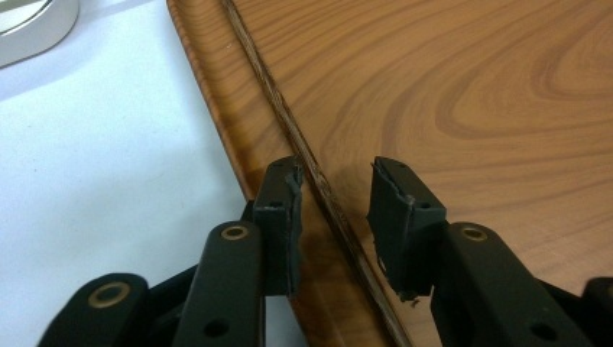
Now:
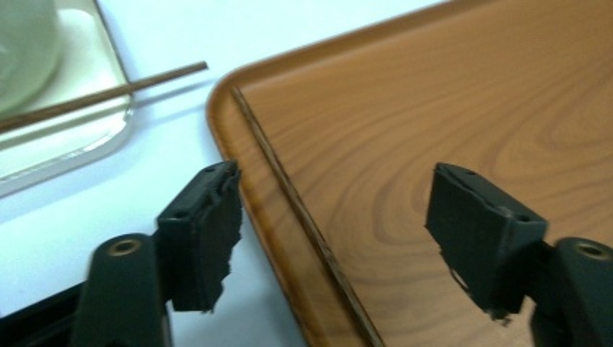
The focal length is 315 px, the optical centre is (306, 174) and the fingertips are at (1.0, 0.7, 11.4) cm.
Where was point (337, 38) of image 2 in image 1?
out of view
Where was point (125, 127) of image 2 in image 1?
[60, 13]
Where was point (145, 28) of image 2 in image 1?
out of view
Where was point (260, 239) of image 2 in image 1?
[231, 157]
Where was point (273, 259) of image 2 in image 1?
[246, 182]
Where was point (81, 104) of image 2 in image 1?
out of view
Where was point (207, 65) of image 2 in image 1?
out of view
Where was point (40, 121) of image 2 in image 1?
out of view
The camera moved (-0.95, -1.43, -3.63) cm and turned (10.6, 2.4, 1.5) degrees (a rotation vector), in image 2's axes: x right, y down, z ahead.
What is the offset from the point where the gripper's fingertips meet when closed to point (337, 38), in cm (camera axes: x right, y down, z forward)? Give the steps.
Same point in image 1: out of view, so can't triangulate
Depth ≈ 20.6 cm
Right of the camera = (x − centre x) × depth / focal length = (337 − 306) × 20.6 / 315 = 2.0 cm
Down from the camera = (y − centre y) × depth / focal length = (38 − 174) × 20.6 / 315 = -8.9 cm
Offset = (right, down, depth) − fingertips = (2.0, -8.9, 20.6) − (1.0, 0.7, 11.4) = (1.0, -9.6, 9.2) cm
Is that point where the fingertips would close? no
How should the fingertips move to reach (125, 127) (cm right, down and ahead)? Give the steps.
Same point in image 1: (60, 13)
Lens distortion: small
With the camera's turn undone = (60, 13) rotated by (-10.6, -2.4, -1.5) degrees = (54, 83)
Parallax in x = 54 − 125 = -71 px
Pixels from centre = 54 − 306 = -252 px
Depth = (focal length × move right − pixels from centre × move ahead) / parallax = (315 × (-0.95) − (-252) × (-3.63)) / (-71) = (-299.25 − 914.76) / (-71) = -1214.01 / (-71) = 17.1 cm
Right of the camera = (x − centre x) × depth / focal length = (125 − 306) × 17.1 / 315 = -9.8 cm
Down from the camera = (y − centre y) × depth / focal length = (127 − 174) × 17.1 / 315 = -2.6 cm
Offset = (right, down, depth) − fingertips = (-9.8, -2.6, 17.1) − (1.0, 0.7, 11.4) = (-10.8, -3.3, 5.7) cm
Is that point where the fingertips would close? no
